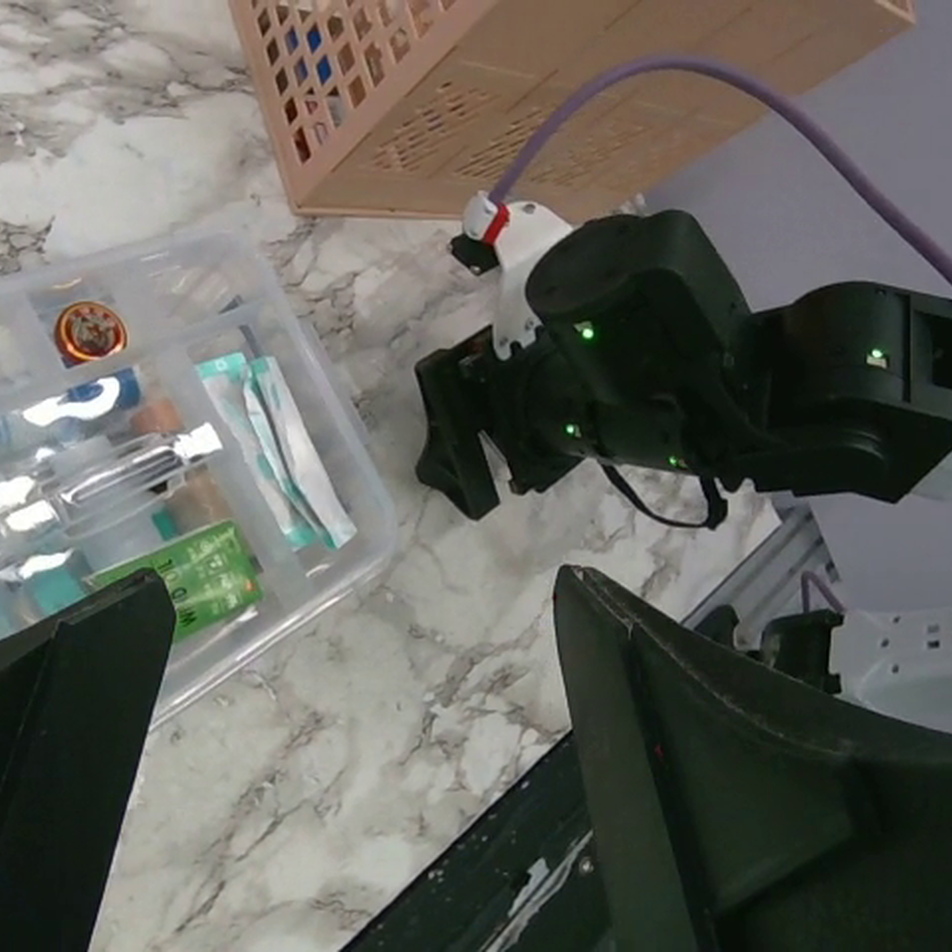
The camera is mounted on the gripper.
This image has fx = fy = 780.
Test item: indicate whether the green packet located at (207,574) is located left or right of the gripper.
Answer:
left
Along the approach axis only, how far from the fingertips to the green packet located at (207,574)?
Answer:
77 mm
